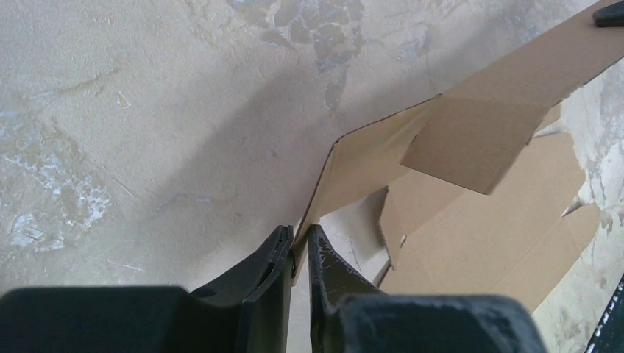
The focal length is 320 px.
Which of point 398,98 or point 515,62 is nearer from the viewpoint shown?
point 515,62

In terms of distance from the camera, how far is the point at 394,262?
24.1 cm

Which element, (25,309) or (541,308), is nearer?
(25,309)

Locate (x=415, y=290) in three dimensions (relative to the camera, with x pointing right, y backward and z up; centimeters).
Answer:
(7.8, -24.9, -8.7)

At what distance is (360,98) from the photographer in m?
0.24

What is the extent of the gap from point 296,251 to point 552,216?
296 mm

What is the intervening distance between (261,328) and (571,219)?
379mm

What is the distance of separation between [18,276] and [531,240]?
38.5 centimetres

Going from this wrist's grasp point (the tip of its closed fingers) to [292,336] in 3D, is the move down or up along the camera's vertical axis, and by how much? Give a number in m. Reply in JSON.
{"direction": "down", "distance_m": 0.081}

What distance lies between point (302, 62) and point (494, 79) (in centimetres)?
12.3

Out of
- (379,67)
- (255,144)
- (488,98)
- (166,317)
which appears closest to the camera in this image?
(166,317)

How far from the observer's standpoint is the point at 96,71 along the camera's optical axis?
6.90 inches

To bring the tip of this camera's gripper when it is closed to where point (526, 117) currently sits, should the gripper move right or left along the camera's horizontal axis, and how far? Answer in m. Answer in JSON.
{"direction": "right", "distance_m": 0.092}

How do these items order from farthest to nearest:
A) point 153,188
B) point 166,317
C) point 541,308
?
1. point 541,308
2. point 153,188
3. point 166,317

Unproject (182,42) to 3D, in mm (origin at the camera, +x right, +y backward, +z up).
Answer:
(-82, -192, 84)

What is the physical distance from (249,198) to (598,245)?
0.38 metres

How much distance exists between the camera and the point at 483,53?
287 mm

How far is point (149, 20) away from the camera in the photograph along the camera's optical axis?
186 millimetres

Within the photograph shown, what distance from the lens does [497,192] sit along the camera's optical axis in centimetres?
28.6

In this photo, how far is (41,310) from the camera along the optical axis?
3.1cm

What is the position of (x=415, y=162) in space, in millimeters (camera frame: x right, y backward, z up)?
(49, -156, 9)

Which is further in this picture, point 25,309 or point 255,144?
point 255,144

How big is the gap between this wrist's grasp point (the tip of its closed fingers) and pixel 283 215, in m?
0.07

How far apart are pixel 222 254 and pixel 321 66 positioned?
0.14 meters

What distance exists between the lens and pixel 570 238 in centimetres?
32.3

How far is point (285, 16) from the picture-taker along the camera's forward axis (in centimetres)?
21.7

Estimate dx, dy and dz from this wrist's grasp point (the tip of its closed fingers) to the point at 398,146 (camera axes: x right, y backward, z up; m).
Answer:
(0.050, -0.017, 0.042)
